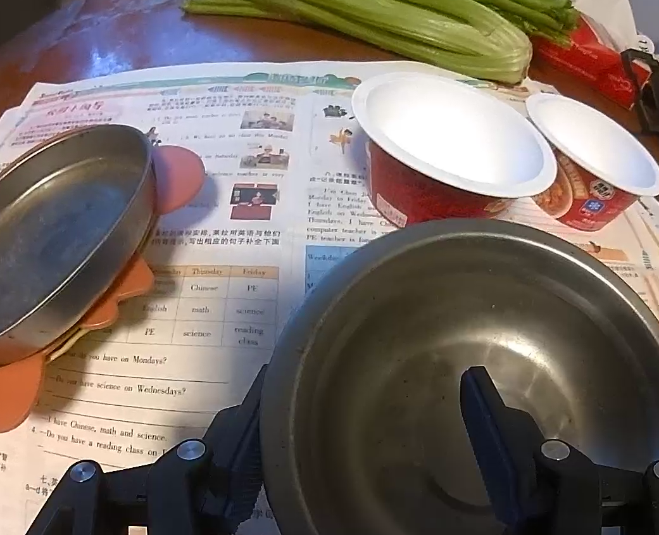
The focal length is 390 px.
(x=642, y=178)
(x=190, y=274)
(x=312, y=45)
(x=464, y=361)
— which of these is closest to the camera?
(x=464, y=361)

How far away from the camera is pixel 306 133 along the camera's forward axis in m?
0.241

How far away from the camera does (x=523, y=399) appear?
0.432 ft

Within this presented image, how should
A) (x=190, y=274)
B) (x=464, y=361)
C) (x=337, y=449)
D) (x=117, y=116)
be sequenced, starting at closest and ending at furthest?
(x=337, y=449) → (x=464, y=361) → (x=190, y=274) → (x=117, y=116)

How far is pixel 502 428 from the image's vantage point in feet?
0.264

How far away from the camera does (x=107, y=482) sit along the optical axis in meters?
0.068

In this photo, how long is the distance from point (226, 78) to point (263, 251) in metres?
0.178

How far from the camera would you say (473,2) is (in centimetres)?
29.2

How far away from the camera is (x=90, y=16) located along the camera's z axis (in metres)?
0.402

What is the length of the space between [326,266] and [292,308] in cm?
2.7

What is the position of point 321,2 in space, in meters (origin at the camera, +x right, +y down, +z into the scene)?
(-0.016, -0.264, 0.327)

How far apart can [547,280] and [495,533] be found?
0.310 feet

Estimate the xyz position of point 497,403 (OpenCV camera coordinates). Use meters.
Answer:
(0.043, 0.036, 0.091)

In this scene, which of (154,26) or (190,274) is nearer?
(190,274)

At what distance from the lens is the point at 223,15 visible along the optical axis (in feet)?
1.254

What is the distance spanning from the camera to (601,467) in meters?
0.063

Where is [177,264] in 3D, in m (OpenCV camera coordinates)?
(-0.073, -0.001, 0.177)

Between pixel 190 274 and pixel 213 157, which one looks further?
pixel 213 157

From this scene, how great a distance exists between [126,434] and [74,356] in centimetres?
4.5

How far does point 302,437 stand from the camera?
9.3 centimetres

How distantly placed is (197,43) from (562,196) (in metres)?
0.351

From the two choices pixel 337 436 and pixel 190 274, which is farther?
pixel 190 274

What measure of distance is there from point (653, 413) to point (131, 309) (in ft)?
0.722
